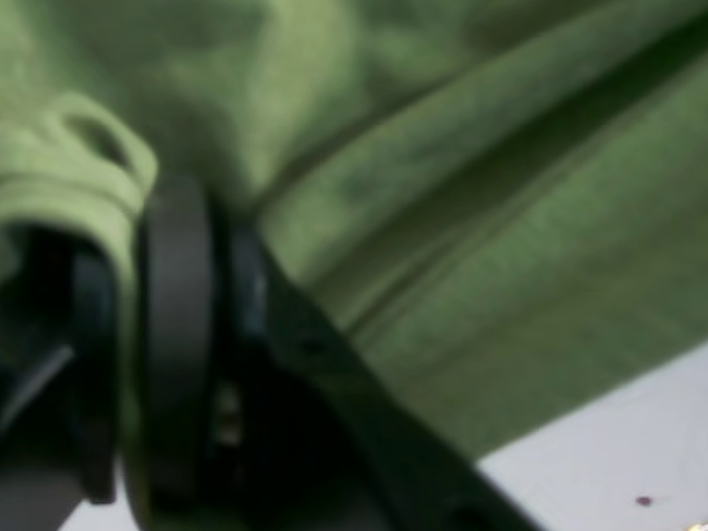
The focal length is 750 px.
> Measured from the camera, is the surface at column 227, row 115 farther than the surface at column 143, row 254? Reply YES or NO.
YES
> From where this photo was taken, how far away is the surface at column 131, row 36 (cm)? Number only.
12.2
> Need depth of the surface at column 305, row 506 from the camera. I need it in cm. Number only.
8.3
> How far is the surface at column 2, row 324 located from the surface at column 17, row 270 (cm)? Number only.
1.4
> Quick one: depth of the surface at column 170, row 288 (cm)? Number only.
9.2
> In the actual world, the surface at column 131, row 36 is how far from the surface at column 143, row 254 (cm)? Number only.
4.8
